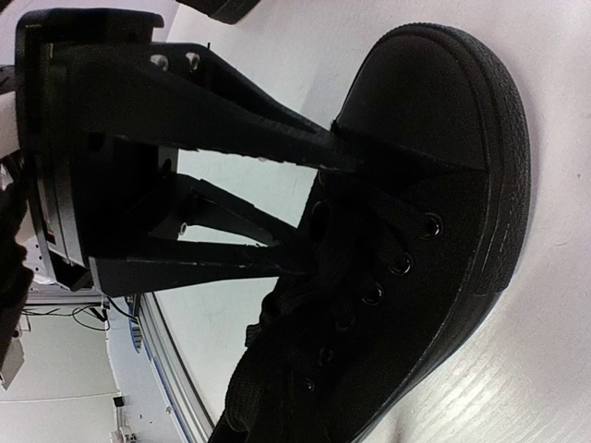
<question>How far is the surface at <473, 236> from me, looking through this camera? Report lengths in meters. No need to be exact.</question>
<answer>0.09 m</answer>
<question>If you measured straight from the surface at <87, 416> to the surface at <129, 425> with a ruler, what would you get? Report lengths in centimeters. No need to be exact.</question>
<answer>115 cm</answer>
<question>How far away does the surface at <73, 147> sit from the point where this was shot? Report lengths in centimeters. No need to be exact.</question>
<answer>7 cm</answer>
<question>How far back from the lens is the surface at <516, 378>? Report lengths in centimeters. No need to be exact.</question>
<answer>10 cm</answer>
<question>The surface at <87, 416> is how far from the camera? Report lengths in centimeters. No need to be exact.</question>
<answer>132 cm</answer>
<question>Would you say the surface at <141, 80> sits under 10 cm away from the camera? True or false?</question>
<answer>true</answer>
